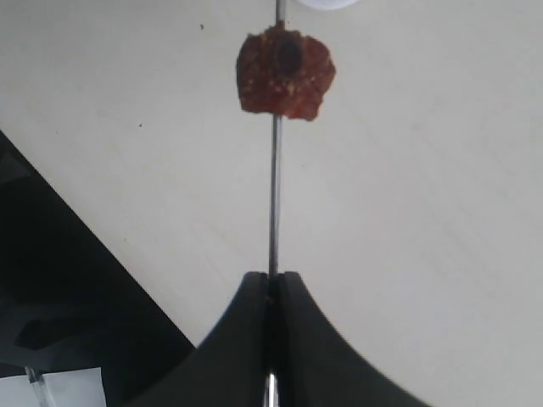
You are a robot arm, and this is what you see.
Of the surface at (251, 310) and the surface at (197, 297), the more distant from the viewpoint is the surface at (197, 297).
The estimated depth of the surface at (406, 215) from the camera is 9.5 inches.
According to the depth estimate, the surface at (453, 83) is 9.0 inches from the camera.
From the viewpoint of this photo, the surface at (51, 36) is 12.4 inches away.
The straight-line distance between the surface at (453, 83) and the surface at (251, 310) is 7.5 inches.
